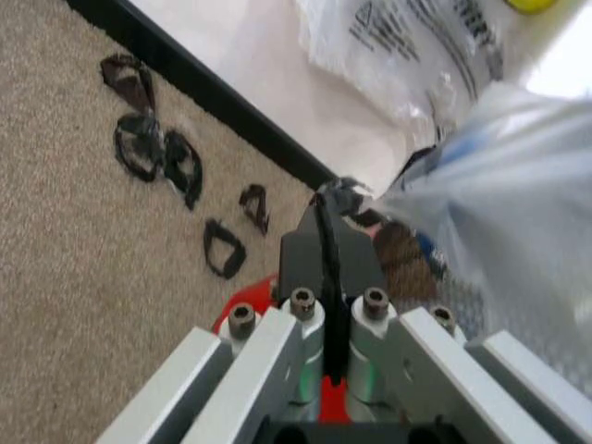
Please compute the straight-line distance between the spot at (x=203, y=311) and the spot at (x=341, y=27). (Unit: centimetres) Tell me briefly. From the spot at (x=203, y=311) to the spot at (x=341, y=27) it is 28.4 centimetres.
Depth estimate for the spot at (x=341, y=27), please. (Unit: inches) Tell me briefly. The spot at (x=341, y=27) appears at a camera distance of 11.7 inches.
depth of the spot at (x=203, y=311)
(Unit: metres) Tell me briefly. The spot at (x=203, y=311) appears at a camera distance of 0.365 metres.
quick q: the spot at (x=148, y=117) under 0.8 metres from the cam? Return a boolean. true
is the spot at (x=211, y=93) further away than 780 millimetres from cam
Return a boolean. false
